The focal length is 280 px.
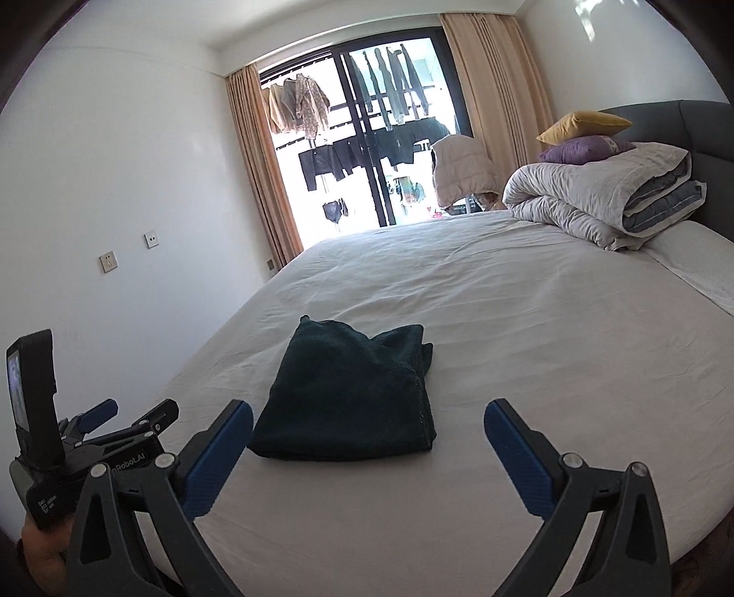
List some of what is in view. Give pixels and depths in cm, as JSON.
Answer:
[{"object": "white-sheeted bed", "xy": [528, 322], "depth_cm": 51.2}, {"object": "dark green folded fleece garment", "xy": [348, 395], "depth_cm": 43.2}]

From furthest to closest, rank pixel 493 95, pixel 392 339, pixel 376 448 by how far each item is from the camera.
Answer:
pixel 493 95 → pixel 392 339 → pixel 376 448

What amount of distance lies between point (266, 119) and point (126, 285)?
2.02m

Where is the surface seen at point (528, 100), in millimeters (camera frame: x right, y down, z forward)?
(1437, -1999, 1694)

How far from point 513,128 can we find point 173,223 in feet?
9.25

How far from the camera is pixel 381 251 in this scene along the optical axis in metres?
1.20

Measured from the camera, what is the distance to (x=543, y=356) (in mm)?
413

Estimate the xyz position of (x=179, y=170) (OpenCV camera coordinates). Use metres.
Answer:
(-1.365, -1.075, 1.490)

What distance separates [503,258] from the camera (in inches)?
33.44

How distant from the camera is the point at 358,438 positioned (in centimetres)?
35.2

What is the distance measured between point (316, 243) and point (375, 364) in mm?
1403

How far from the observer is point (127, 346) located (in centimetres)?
108.3

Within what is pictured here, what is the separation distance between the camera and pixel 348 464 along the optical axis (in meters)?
0.33

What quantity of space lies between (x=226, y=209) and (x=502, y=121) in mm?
2530

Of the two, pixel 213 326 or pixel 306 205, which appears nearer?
pixel 213 326

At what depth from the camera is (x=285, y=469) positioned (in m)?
0.33

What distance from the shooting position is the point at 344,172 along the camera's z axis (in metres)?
2.90

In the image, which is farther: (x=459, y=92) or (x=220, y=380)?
(x=459, y=92)
